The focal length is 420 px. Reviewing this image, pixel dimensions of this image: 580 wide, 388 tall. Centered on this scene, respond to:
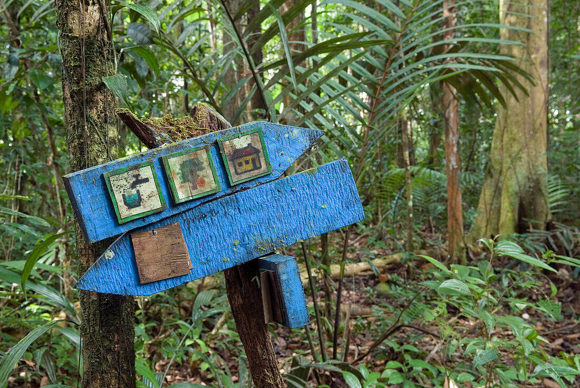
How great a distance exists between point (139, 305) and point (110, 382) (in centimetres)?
145

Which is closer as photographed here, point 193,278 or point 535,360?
point 193,278

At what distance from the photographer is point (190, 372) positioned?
2.49 meters

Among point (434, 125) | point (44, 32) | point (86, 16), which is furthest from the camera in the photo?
point (434, 125)

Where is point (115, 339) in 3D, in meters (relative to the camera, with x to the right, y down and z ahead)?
(-0.45, 0.38, 1.08)

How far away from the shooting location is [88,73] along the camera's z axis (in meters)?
1.09

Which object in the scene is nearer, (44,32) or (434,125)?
(44,32)

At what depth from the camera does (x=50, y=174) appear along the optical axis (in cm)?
307

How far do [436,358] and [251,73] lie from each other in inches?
78.9

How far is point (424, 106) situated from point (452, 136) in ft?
10.5

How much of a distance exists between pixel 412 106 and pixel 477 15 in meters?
2.15

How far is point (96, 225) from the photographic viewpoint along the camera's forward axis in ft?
2.61

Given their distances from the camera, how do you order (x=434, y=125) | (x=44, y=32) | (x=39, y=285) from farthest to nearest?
(x=434, y=125) → (x=44, y=32) → (x=39, y=285)

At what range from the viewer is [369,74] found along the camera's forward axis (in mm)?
1733

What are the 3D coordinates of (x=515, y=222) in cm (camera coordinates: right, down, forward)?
(225, 28, 416)

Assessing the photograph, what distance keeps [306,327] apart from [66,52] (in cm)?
132

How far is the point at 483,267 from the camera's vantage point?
5.63 ft

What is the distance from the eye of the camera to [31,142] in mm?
3285

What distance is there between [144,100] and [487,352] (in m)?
2.28

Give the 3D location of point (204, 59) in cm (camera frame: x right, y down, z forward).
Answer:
(-33, -51, 159)

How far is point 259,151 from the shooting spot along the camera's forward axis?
0.91 meters

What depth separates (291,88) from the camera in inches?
55.2

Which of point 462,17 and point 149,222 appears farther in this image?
point 462,17
